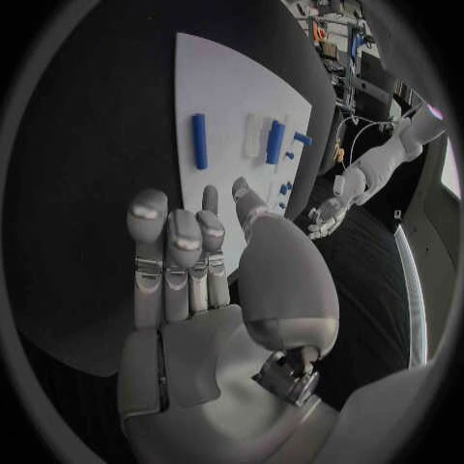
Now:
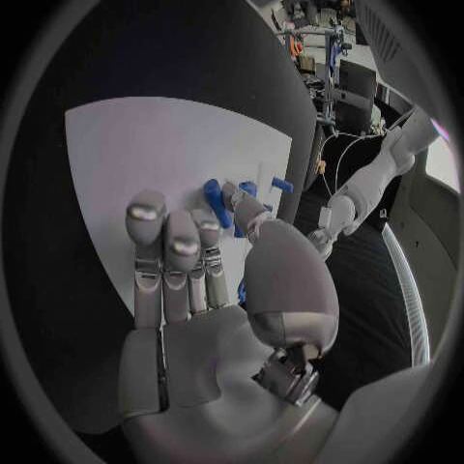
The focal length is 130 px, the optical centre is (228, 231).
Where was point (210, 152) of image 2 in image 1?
[257, 96]
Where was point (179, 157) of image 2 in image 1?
[240, 91]
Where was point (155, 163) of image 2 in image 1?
[227, 89]
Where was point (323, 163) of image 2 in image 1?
[341, 151]
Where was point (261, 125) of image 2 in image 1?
[289, 89]
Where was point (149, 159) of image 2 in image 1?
[224, 84]
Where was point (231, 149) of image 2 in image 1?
[269, 99]
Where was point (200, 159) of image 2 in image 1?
[251, 98]
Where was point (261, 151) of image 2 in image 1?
[288, 109]
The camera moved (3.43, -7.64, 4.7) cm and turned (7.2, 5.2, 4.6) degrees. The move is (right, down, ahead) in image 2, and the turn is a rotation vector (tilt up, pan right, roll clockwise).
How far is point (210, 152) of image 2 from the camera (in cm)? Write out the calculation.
Match in image 1: (257, 96)
Lens distortion: too large to triangulate
Depth by eye: about 12.4 cm
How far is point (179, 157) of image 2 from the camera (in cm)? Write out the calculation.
Match in image 1: (240, 91)
Lens distortion: too large to triangulate
Depth by eye: about 10.2 cm
